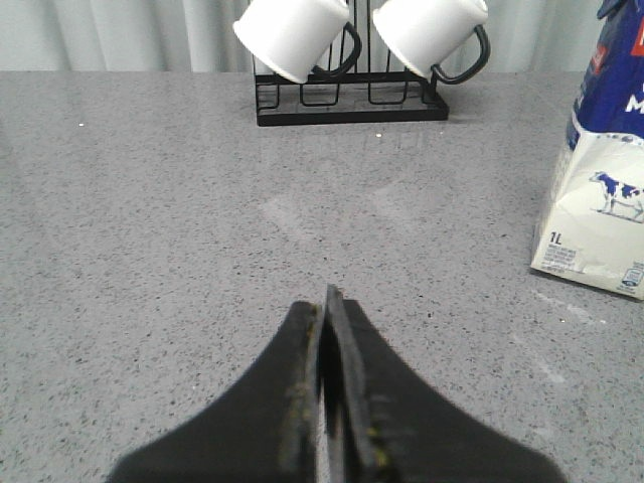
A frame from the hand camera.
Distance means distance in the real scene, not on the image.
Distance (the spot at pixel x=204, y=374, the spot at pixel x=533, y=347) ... 20.0 cm
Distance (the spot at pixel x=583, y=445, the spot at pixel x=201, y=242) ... 28.4 cm
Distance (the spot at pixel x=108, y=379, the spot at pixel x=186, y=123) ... 35.0 cm
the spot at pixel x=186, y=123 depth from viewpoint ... 57.0 cm
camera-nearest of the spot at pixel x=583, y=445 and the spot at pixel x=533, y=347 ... the spot at pixel x=583, y=445
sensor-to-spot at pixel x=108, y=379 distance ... 28.6 cm
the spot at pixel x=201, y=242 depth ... 39.1 cm
